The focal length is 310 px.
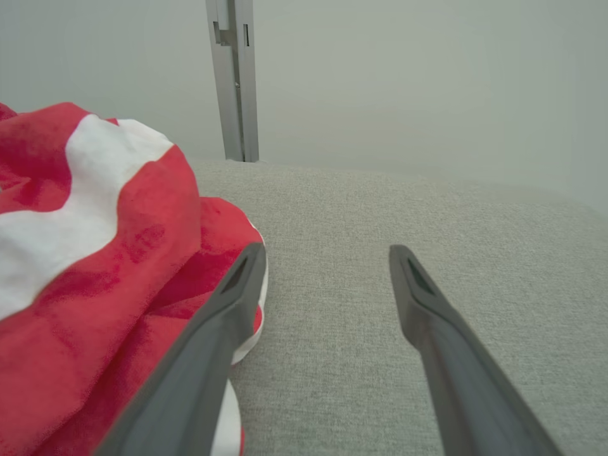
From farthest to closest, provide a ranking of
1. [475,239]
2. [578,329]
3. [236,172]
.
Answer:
[236,172] > [475,239] > [578,329]

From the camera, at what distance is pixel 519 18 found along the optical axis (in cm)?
52.7

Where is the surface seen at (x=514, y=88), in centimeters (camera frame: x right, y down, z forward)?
(41.8, -27.7, 59.4)

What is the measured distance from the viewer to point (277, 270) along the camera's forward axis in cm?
22.9

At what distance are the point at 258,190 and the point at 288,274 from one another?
128mm

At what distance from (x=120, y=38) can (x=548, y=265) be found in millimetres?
748

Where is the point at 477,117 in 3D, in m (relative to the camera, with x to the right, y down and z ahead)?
(0.361, -0.230, 0.631)

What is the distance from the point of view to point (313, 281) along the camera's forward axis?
0.731 ft

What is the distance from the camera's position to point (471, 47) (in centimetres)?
55.9

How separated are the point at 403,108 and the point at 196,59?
418mm

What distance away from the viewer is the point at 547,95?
59.7cm

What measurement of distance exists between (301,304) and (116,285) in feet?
0.367

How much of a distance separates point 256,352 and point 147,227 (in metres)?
0.093

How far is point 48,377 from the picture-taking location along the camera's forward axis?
0.366ft

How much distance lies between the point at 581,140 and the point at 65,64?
1.083m

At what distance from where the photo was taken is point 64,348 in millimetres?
117

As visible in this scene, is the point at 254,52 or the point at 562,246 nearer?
the point at 562,246

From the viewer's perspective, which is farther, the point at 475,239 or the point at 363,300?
the point at 475,239

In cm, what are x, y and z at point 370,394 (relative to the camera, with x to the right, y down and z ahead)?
(3.5, 8.8, 16.3)

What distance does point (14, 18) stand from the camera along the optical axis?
1.846ft

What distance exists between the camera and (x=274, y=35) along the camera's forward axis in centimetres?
56.8

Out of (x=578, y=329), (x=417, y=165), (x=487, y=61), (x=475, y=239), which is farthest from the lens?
(x=417, y=165)

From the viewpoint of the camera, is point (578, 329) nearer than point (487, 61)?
Yes
